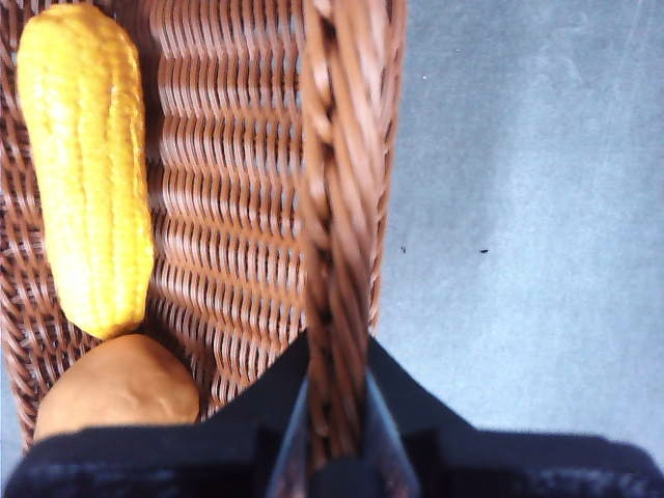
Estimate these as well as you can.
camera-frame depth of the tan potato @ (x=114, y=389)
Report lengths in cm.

20

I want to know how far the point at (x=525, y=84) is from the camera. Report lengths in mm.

304

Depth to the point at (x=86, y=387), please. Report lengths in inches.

8

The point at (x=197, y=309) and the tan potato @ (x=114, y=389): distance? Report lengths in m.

0.05

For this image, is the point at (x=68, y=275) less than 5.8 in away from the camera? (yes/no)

no

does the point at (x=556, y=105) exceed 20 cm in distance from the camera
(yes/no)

yes

